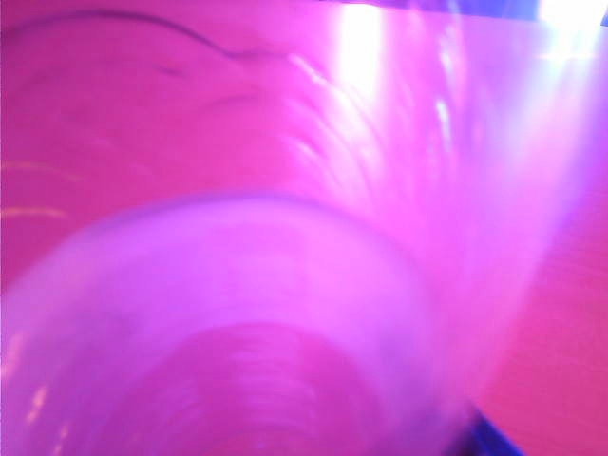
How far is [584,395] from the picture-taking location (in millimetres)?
190

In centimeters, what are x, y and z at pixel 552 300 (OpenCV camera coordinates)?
(12.8, 3.9, 23.0)

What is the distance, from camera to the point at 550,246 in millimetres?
261

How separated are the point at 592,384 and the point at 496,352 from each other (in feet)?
0.135

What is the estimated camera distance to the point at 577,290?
23.5cm

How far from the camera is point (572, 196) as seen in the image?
0.975 feet

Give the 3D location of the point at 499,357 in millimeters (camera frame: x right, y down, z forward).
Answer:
(89, 62, 205)

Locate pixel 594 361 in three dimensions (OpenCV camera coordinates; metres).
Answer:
(0.133, 0.063, 0.202)

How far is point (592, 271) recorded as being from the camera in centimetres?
24.5

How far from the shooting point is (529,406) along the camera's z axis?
0.187m

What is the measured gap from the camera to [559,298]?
23.0 cm

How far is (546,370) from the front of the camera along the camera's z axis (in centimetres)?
19.9

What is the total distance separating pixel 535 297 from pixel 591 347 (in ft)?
0.112

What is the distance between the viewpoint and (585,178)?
0.313 meters
